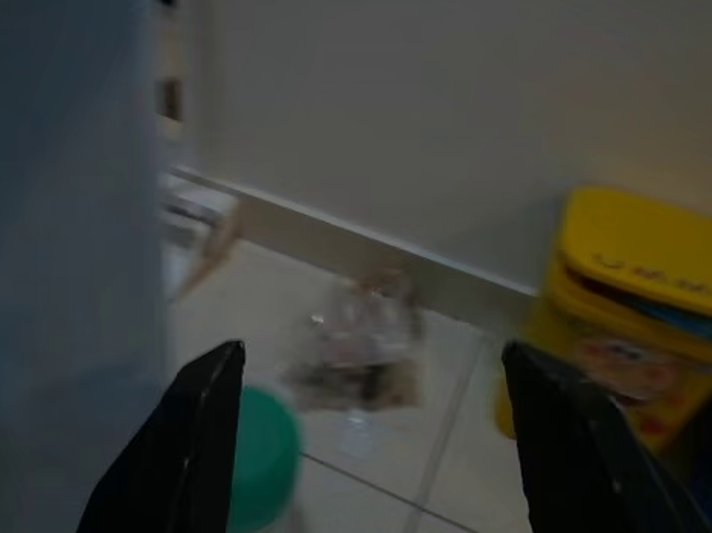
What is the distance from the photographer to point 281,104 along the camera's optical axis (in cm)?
86.2

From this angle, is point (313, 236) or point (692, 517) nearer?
point (692, 517)

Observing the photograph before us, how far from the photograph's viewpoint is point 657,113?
2.539 feet

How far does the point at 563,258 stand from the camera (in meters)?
0.654

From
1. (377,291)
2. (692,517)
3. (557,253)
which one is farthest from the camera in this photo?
(377,291)

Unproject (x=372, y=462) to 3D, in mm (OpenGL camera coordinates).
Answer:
(19, -238, -730)

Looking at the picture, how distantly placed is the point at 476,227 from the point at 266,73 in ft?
1.181

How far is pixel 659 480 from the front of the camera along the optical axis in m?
0.072

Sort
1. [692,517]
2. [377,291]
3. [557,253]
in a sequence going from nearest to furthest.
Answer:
[692,517], [557,253], [377,291]

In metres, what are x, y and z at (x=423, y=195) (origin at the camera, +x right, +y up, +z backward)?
(0.092, 0.098, -0.870)

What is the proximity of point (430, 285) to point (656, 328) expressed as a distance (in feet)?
1.154

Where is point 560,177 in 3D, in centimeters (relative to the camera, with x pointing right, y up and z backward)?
(26.2, 11.4, -81.1)

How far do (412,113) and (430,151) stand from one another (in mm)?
56

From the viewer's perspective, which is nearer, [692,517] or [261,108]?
[692,517]

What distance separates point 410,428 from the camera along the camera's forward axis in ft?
2.550

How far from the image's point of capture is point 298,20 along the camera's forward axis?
0.802 metres

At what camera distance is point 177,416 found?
3.09 inches

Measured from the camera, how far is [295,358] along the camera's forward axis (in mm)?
774

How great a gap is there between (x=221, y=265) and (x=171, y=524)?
88.6 centimetres

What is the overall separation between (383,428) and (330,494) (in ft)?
0.388

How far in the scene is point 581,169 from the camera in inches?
31.61

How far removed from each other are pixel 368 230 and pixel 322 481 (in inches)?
15.04
